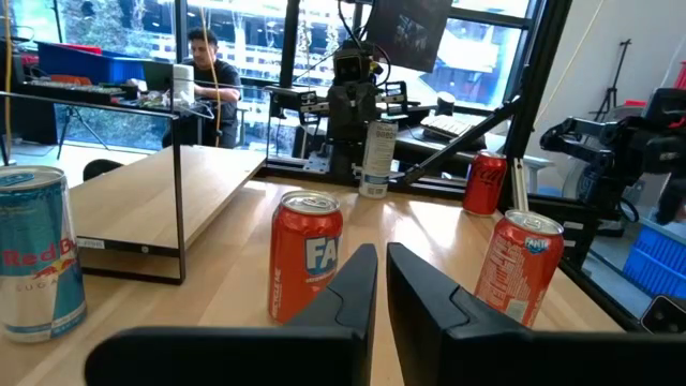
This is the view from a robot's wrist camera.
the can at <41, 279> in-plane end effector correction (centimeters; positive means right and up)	-24.1, -9.2
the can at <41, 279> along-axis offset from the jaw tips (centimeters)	12.5
